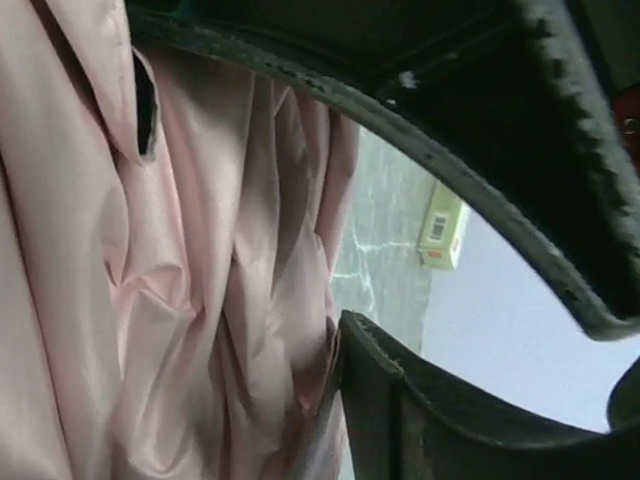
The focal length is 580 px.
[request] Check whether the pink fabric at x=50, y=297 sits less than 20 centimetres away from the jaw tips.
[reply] Yes.
